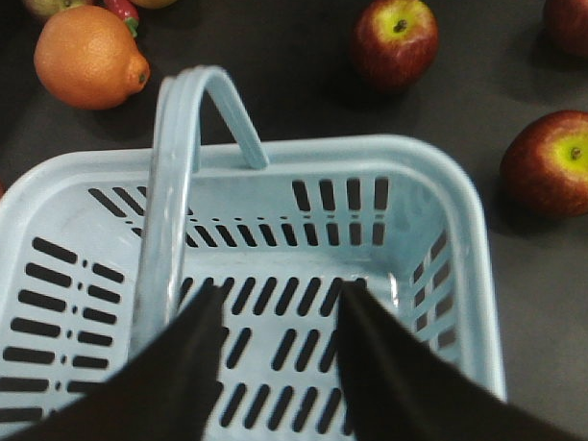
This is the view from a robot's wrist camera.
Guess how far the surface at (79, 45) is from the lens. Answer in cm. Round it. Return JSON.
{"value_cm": 41}
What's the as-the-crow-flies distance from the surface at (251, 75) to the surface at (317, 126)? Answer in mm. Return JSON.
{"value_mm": 93}
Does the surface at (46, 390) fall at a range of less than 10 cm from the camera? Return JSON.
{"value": false}
